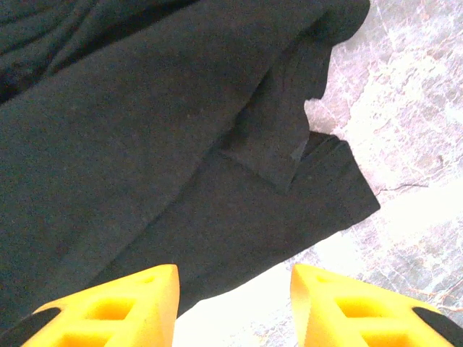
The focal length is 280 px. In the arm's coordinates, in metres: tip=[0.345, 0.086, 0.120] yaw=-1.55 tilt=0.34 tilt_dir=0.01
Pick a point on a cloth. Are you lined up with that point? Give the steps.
Cloth: pixel (158, 146)
Spot straight below the gripper: (234, 204)
Gap right in the image ~ -0.050 m
Gap up in the image ~ 0.041 m
Image right, in the arm's axes = (cos(yaw), sin(yaw)) = (cos(-1.55), sin(-1.55)) = (0.021, -1.000)
Image up, in the arm's axes = (-sin(yaw), cos(yaw)) = (1.000, 0.021)
Move = gap right * image right + gap up * image up = -0.050 * (0.021, -1.000) + 0.041 * (1.000, 0.021) = (0.040, 0.051) m
Goal = tip + move = (0.345, 0.086) + (0.040, 0.051) = (0.385, 0.137) m
Distance to move = sqrt(0.040**2 + 0.051**2) = 0.065 m
Lined up (within 0.02 m)? 0.065 >= 0.02, so no
